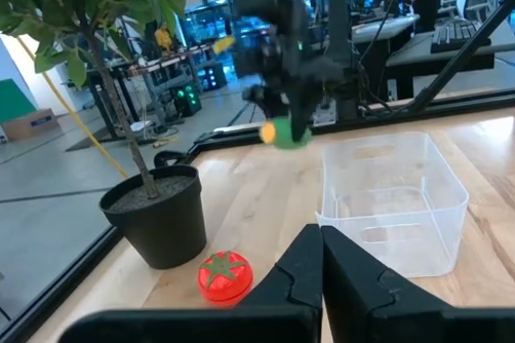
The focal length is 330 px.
Please indicate whether the potted plant is to the right or left of the gripper jaws in the image.
Options: right | left
left

Determine whether the tomato at (225, 278) lies to the left or right of the gripper fingers in image coordinates.
Options: right | left
left

Moving right, would the dark pot at (163, 229) be retreating from the gripper?
Options: Yes | No
No

